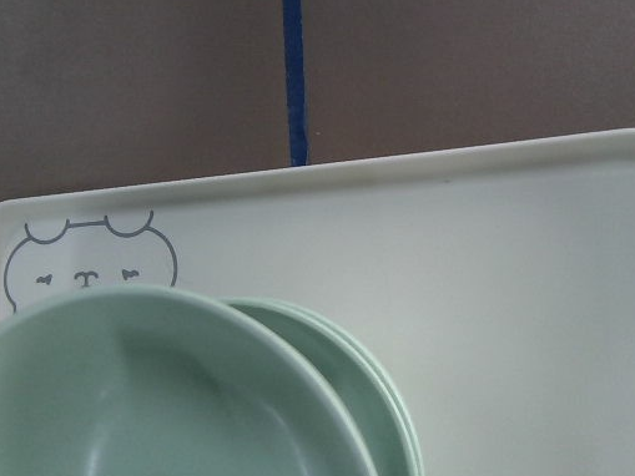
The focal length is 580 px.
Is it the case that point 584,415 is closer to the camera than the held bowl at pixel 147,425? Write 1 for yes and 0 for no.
0
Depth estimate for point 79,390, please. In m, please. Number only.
0.193
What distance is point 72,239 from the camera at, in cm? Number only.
32.6
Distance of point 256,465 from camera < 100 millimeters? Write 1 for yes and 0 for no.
0
